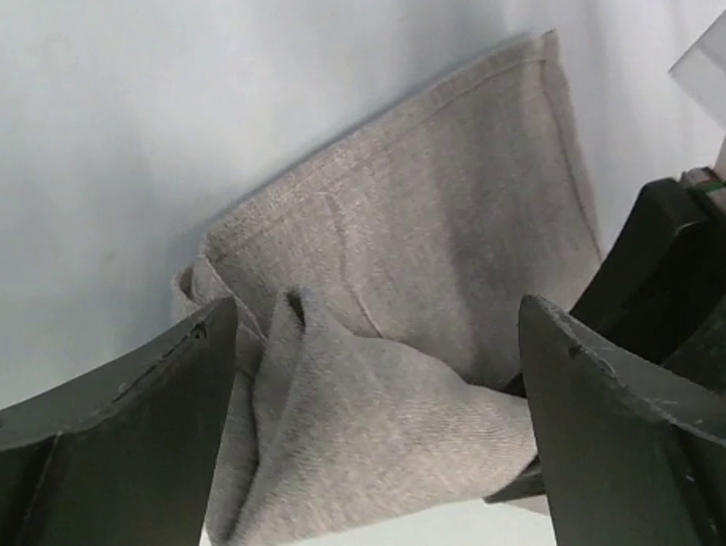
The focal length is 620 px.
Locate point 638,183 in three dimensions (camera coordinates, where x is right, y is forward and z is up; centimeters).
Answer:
(14.3, 31.1, 4.7)

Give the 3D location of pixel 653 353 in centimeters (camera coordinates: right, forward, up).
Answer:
(9.4, 19.7, -2.6)

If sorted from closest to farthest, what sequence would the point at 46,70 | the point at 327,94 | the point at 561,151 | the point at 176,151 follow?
the point at 46,70 → the point at 176,151 → the point at 327,94 → the point at 561,151

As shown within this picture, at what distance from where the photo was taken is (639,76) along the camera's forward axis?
30.4 cm

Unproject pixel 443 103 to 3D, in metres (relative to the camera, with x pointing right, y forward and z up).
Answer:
(0.029, 0.223, 0.063)

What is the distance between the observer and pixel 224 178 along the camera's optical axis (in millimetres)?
176

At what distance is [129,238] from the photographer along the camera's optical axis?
16.3 cm

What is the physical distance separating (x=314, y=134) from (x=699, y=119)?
0.269 meters

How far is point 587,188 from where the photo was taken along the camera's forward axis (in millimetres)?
281

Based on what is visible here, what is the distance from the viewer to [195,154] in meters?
0.171

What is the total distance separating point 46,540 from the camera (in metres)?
0.068

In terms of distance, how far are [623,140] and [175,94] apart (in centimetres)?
22.6

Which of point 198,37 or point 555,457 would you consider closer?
point 555,457

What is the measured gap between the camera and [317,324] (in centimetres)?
18.7

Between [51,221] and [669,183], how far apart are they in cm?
17.2

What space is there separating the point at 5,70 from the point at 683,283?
0.625 feet

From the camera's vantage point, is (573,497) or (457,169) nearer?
(573,497)

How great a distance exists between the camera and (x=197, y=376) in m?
0.118

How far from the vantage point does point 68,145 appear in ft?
0.497

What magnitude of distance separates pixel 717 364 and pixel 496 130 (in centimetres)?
12.1

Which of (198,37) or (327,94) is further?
(327,94)

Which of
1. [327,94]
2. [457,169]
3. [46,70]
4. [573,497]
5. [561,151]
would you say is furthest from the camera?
[561,151]

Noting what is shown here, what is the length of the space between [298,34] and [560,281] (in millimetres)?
161
